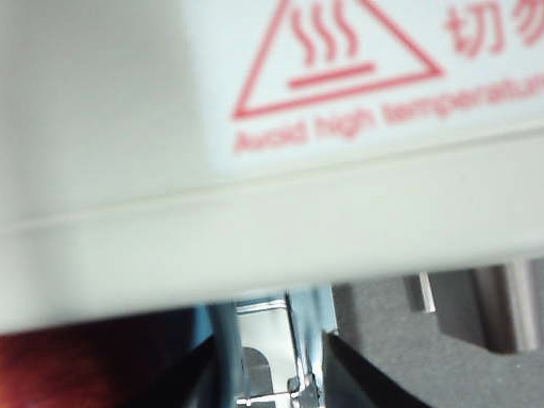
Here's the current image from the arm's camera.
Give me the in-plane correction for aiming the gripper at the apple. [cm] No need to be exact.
Left 6 centimetres; down 0 centimetres
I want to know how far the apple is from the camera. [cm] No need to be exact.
12 centimetres
